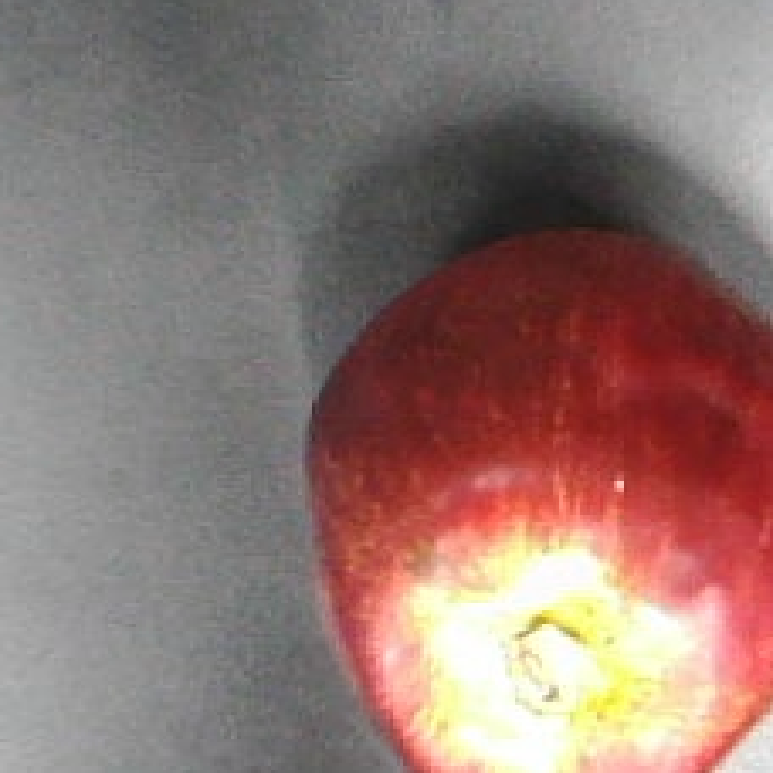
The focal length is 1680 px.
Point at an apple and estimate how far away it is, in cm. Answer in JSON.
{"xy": [584, 469], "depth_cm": 19.2}
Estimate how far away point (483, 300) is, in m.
0.212
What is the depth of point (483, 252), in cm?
22.6
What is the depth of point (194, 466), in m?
0.272
